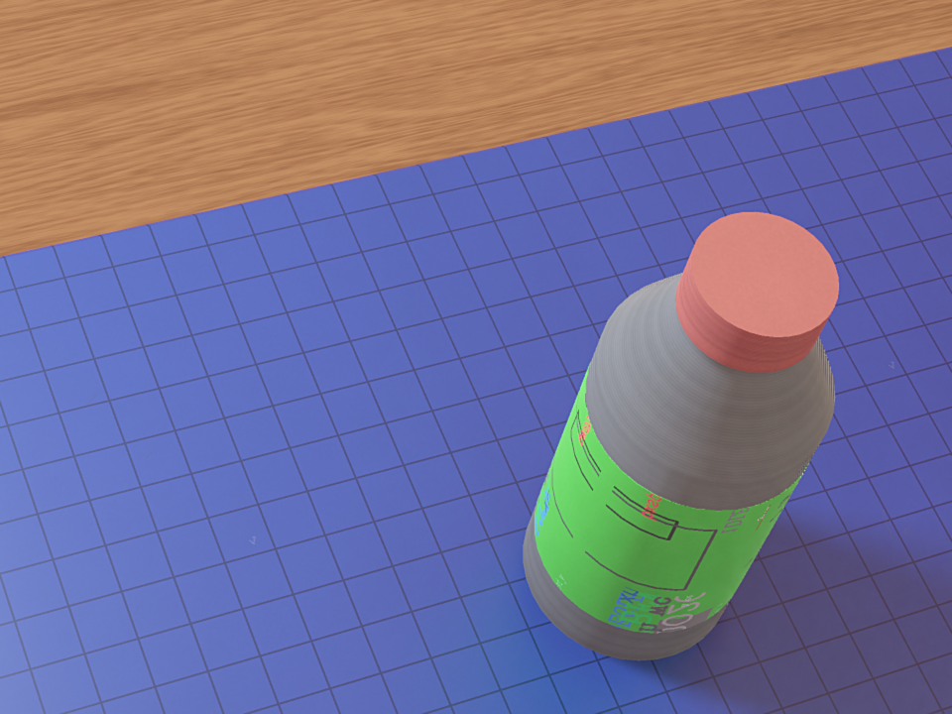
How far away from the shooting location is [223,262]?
57.1cm

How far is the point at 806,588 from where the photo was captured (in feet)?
1.797

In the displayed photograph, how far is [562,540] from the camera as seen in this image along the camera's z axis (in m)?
0.507

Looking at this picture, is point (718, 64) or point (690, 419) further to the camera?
point (718, 64)

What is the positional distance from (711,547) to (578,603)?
0.045 metres

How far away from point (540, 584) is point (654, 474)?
74 millimetres

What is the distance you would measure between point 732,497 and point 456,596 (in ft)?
0.301

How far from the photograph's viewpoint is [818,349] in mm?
460

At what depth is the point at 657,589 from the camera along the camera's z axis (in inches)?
19.63

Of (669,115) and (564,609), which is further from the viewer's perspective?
(669,115)

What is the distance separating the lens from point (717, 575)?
49.7 centimetres

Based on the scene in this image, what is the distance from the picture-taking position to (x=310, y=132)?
1.649 m

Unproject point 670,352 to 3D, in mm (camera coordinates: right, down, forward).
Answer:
(39, -1, 452)

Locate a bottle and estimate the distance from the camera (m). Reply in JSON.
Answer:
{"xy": [685, 441], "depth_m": 0.455}

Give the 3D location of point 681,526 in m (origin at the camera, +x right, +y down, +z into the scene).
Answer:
(0.044, 0.036, 0.475)

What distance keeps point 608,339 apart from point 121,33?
125.8 cm

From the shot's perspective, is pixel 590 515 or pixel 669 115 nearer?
pixel 590 515

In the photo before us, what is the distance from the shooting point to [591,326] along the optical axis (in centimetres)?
58.0
